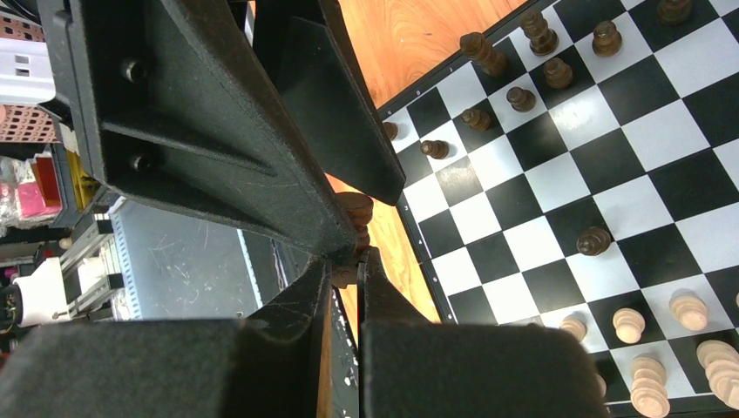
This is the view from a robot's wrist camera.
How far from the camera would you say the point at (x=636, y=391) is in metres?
0.196 m.

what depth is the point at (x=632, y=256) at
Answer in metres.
0.230 m.

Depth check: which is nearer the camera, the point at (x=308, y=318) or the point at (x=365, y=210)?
The point at (x=308, y=318).

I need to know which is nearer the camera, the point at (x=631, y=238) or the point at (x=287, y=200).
The point at (x=287, y=200).

